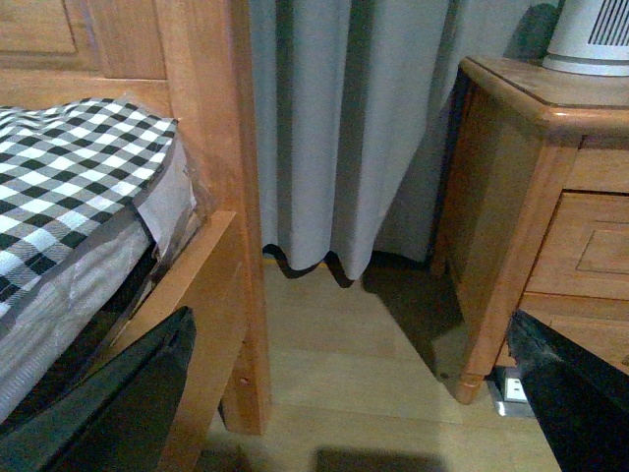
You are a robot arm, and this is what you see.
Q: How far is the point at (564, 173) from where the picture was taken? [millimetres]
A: The camera is 439mm from the point at (564, 173).
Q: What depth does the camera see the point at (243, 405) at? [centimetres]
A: Depth: 57.3cm.
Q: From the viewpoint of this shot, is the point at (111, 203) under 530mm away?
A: Yes.
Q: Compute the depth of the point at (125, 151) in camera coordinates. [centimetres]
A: That's 28.4cm.
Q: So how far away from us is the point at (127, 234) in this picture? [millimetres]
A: About 260mm.
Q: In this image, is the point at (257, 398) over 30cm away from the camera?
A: Yes.
